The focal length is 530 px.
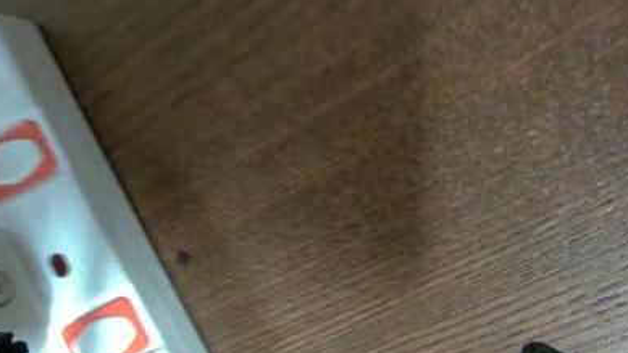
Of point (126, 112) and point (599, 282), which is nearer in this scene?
point (599, 282)

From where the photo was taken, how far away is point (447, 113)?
0.133m

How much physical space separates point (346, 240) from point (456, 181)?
0.107 ft

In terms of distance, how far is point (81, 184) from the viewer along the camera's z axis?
5.43 inches

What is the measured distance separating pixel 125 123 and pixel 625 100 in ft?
0.429

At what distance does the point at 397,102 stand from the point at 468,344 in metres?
0.065

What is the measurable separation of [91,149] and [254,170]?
48 millimetres

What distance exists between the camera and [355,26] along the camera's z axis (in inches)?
5.33

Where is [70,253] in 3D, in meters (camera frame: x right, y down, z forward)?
(-0.066, 0.021, 0.136)

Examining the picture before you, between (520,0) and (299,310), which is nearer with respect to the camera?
(520,0)

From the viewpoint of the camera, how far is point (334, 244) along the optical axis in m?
0.144

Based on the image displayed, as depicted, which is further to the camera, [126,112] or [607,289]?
[126,112]

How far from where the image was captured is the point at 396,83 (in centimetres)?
13.5

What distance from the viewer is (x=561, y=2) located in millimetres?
124

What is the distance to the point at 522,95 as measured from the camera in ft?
0.423

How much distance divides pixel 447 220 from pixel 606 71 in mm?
49

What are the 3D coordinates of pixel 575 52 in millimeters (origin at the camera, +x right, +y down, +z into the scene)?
(60, -29, 125)

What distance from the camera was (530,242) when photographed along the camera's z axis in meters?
0.133

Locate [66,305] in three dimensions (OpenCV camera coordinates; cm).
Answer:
(-6.6, 3.5, 13.5)

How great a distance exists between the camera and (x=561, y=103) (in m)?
0.127

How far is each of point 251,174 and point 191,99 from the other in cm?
2.8
